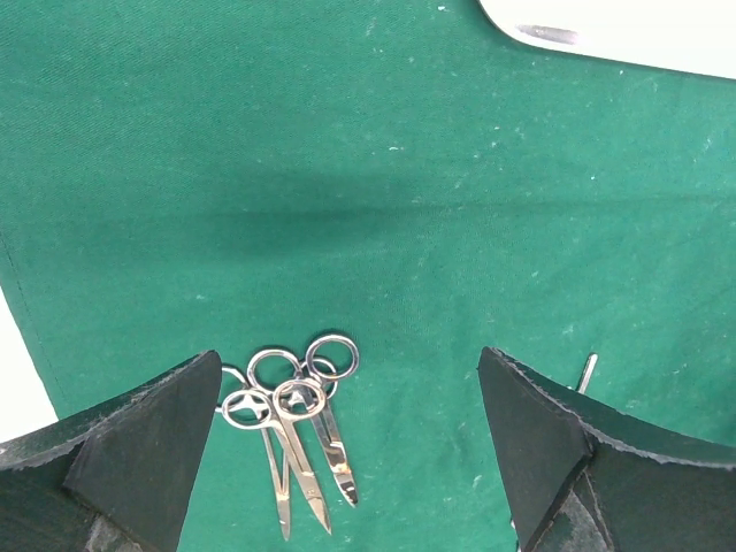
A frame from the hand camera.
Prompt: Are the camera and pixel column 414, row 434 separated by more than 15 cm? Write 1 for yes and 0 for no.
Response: 1

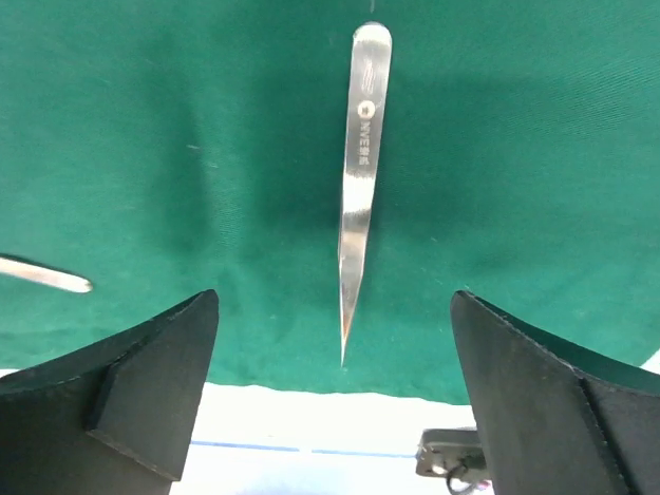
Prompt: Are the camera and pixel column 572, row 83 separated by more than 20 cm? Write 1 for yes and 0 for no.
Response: 0

